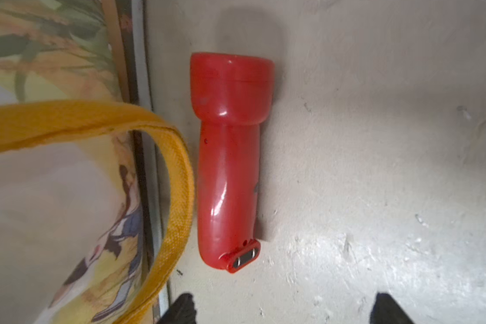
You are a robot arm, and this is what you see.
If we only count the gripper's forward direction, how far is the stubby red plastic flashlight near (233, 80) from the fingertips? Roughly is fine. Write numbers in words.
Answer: Eighty-three millimetres
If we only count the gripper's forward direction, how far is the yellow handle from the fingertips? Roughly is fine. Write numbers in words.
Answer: Thirty-four millimetres
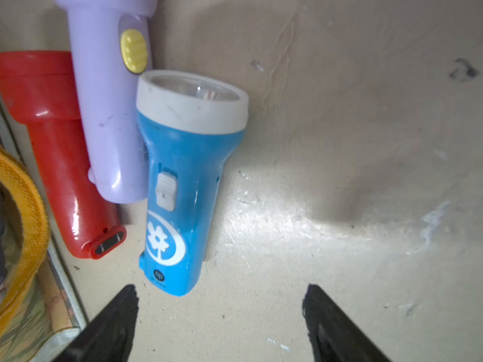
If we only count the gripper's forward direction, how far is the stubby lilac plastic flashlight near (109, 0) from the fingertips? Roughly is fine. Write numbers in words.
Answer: Forty-seven millimetres
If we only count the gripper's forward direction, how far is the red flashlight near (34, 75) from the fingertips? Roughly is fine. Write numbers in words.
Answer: Fifty-seven millimetres
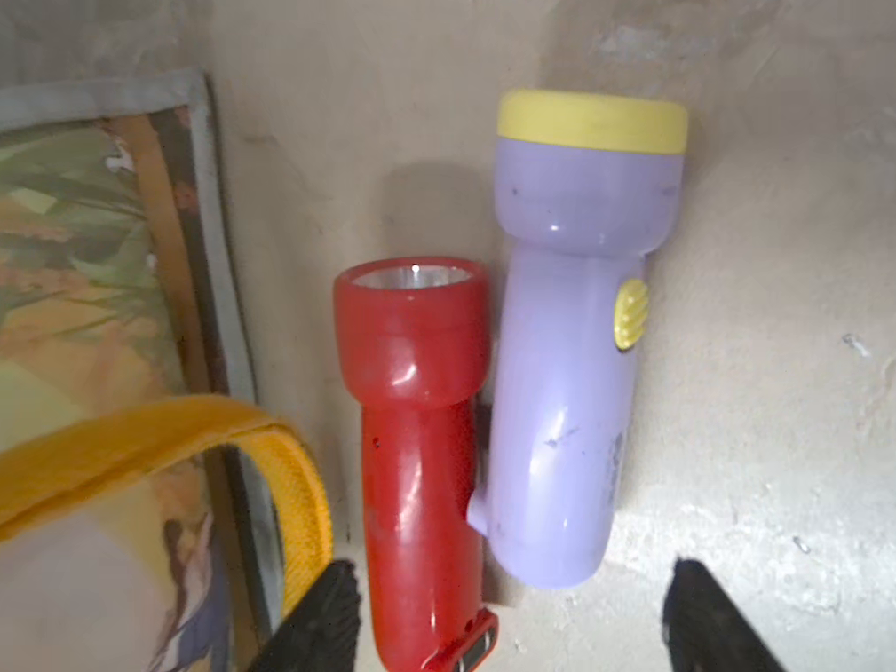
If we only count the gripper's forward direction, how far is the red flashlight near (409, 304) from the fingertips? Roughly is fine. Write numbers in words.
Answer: Seventy-three millimetres
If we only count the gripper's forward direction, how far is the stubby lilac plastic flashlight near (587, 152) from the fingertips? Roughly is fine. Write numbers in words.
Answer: Sixty-two millimetres
